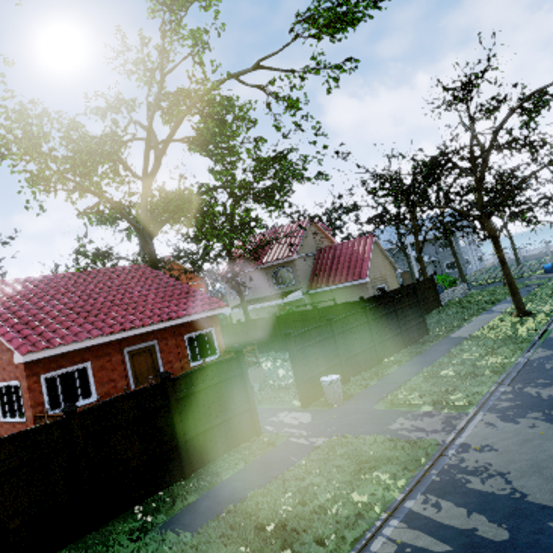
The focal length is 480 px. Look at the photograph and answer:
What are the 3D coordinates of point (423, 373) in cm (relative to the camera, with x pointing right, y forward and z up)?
(510, 1876, -344)

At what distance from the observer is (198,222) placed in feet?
94.9

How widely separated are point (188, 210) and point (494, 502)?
77.6 feet

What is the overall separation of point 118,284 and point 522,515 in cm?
1813

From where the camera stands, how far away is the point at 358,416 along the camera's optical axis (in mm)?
14870

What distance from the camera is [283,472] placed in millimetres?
11511

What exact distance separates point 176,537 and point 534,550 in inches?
220

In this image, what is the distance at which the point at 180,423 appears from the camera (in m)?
12.1

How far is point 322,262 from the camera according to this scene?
42603 millimetres

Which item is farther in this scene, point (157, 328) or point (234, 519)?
point (157, 328)

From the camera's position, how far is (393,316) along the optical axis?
78.7ft

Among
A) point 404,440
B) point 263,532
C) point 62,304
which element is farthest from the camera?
point 62,304

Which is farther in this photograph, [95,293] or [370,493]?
[95,293]

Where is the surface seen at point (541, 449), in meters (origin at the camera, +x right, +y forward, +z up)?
(5.08, 10.78, -3.37)

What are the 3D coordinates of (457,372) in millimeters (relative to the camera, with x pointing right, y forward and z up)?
(5965, 18026, -3215)

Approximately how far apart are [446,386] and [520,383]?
6.45ft

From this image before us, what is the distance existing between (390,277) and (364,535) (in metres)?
35.4

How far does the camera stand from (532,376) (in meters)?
16.2

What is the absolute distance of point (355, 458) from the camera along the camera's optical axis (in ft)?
38.3

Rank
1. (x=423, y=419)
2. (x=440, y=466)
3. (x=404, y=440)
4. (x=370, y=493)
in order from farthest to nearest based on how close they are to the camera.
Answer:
(x=423, y=419), (x=404, y=440), (x=440, y=466), (x=370, y=493)

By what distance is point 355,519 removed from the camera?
9.09 metres

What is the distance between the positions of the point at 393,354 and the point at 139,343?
11321 millimetres

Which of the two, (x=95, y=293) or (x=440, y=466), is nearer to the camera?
(x=440, y=466)
